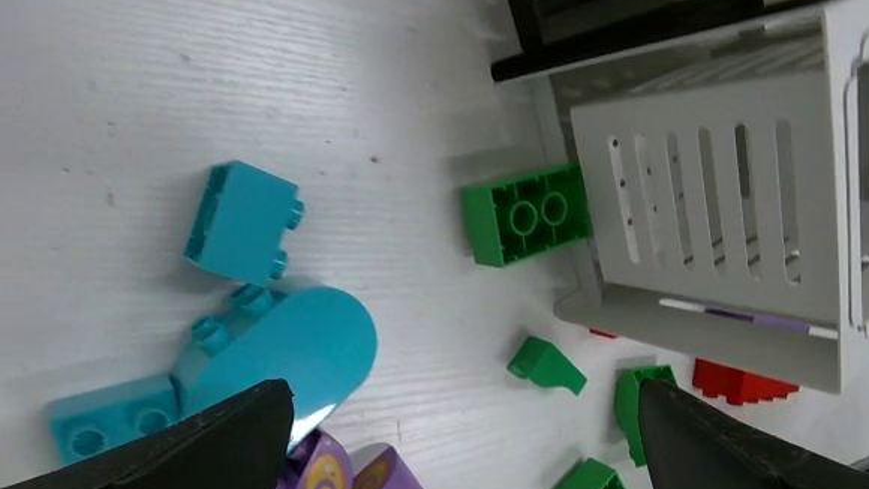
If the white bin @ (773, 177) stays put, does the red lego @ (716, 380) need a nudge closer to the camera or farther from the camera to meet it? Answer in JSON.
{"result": "closer"}
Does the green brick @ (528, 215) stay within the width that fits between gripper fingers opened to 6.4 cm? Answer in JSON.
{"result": true}
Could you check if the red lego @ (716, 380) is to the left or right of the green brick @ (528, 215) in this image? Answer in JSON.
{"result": "right"}
